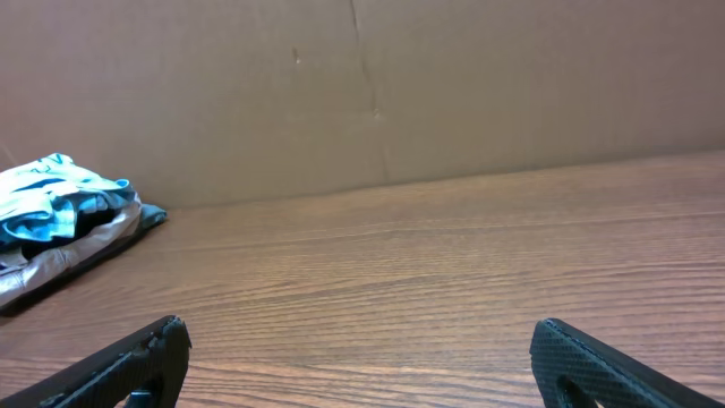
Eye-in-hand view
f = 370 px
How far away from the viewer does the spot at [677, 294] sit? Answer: It's 0.313 m away.
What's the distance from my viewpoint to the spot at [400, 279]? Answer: That's 0.410 m.
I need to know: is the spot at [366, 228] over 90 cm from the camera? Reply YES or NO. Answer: NO.
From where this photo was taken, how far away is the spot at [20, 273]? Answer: Close to 0.505 m.
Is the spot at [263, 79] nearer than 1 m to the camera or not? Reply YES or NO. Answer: YES.
